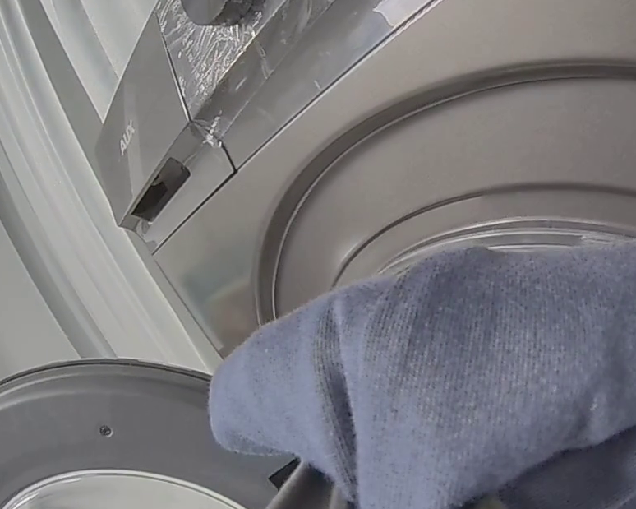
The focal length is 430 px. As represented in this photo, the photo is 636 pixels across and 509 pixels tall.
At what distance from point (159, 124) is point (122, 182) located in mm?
107

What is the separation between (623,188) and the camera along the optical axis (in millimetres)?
133

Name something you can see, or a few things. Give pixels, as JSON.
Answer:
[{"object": "navy blue garment", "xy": [510, 366]}]

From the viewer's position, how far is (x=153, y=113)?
278mm

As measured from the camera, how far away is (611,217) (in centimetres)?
14.2

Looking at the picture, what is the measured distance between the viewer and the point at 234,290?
33.6 cm

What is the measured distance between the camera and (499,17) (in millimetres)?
123

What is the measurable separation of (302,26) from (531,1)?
98 mm

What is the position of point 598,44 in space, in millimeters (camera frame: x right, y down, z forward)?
(89, -66, 108)

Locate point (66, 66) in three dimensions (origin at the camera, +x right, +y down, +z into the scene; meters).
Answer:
(-0.857, -0.598, 1.249)

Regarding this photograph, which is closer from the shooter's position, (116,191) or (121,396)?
(121,396)

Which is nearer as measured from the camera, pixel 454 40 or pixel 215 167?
pixel 454 40

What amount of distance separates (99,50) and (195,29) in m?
1.25

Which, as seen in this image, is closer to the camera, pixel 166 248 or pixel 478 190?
pixel 478 190

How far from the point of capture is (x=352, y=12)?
0.15 meters

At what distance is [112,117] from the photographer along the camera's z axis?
0.34 metres

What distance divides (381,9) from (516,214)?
0.10 m

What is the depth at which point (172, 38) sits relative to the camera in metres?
0.24
